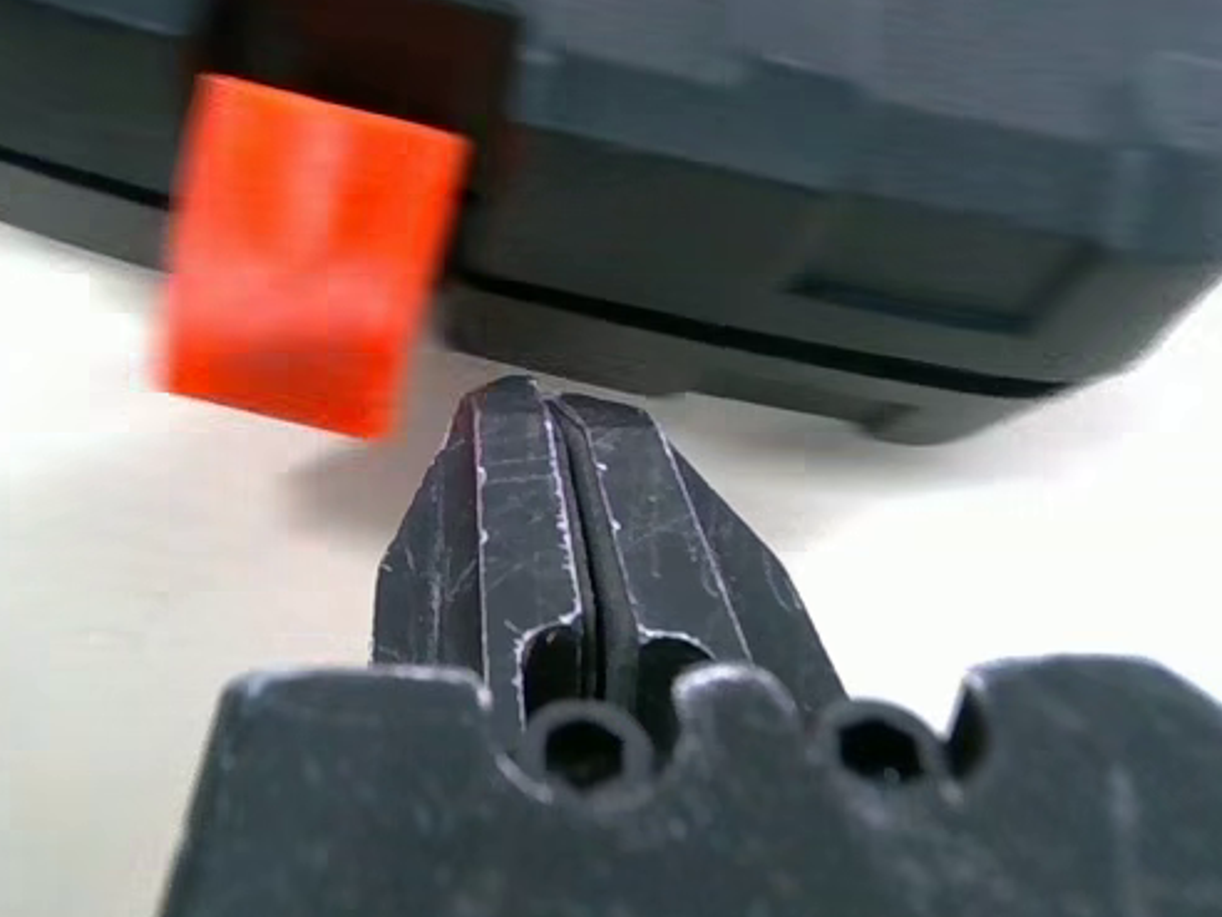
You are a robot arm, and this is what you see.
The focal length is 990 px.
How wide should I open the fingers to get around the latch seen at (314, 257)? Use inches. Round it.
Around 1 inch across.
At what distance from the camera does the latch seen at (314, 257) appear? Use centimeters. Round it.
It's about 10 centimeters away.
